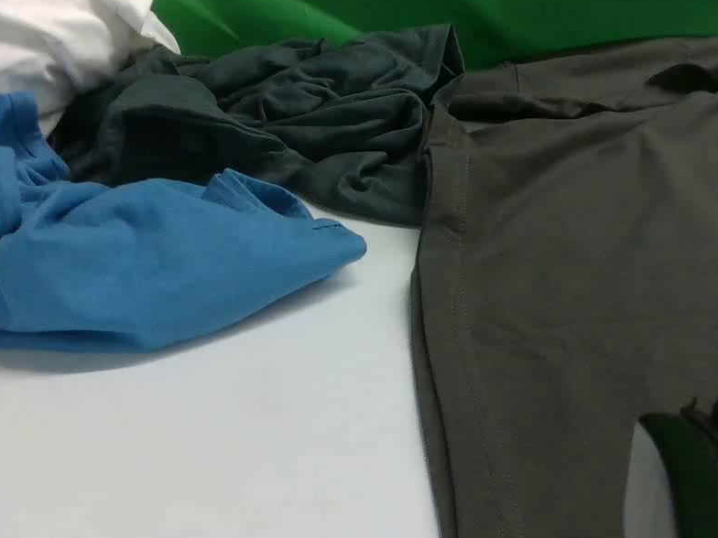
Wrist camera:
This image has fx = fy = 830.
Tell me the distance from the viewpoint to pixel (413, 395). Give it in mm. Pixel (413, 395) sits about 352 mm away.
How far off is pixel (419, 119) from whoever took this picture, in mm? I'd estimate 523 mm.
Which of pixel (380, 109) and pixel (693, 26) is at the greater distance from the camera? Pixel (693, 26) is further away.
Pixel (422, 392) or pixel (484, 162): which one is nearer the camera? Pixel (422, 392) is closer to the camera.
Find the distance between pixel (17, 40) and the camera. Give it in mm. Around 522 mm.
